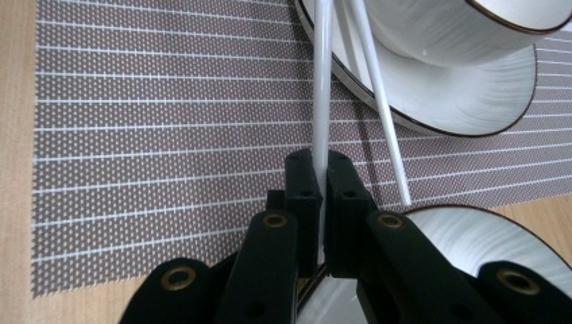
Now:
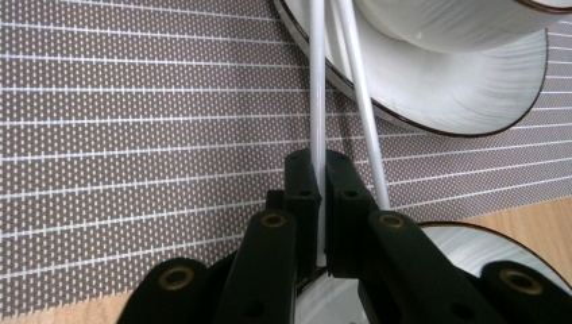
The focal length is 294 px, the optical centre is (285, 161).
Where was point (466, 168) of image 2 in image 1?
[470, 167]
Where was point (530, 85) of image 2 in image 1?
[523, 94]
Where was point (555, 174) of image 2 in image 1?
[552, 174]
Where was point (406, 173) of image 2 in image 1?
[418, 171]
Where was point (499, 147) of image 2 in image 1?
[500, 150]
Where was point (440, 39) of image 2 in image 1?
[443, 56]
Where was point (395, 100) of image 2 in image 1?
[406, 107]
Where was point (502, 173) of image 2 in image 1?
[503, 172]
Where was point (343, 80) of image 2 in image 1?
[365, 90]
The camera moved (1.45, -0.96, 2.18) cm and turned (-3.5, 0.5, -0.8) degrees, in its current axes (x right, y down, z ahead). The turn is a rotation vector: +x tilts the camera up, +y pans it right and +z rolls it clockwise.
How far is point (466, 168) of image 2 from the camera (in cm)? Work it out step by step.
Same point in image 1: (470, 167)
Lens distortion: small
Without the rotation = (470, 167) rotated by (3.5, -0.5, 0.8) degrees = (467, 152)
Shift in y = 152 - 168 = -16 px
Pixels from centre = 152 - 161 = -9 px
Depth = (focal length * move down - pixels from centre * move ahead) / shift = (294 * (-0.96) - (-9) * 2.18) / (-16) = (-282.24 - (-19.62)) / (-16) = -262.62 / (-16) = 16.4 cm
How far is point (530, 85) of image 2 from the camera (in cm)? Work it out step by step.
Same point in image 1: (523, 94)
Lens distortion: small
Without the rotation = (523, 94) rotated by (3.5, -0.5, 0.8) degrees = (523, 79)
Shift in x = 523 - 530 = -7 px, too small to triangulate
Depth by eye: about 16.2 cm
